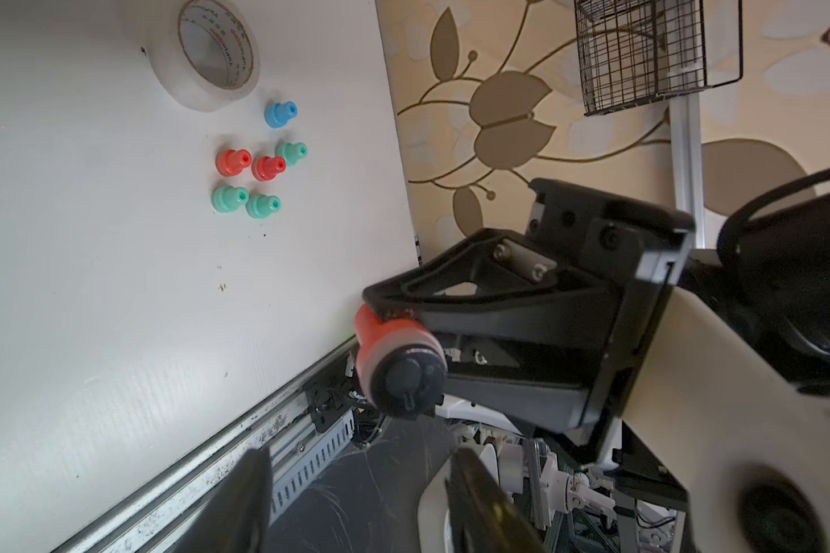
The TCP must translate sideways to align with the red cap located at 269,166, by 4.1 in left.
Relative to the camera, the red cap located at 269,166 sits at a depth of 17.1 in.
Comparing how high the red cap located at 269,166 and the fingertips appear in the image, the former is higher.
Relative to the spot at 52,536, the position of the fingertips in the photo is higher.
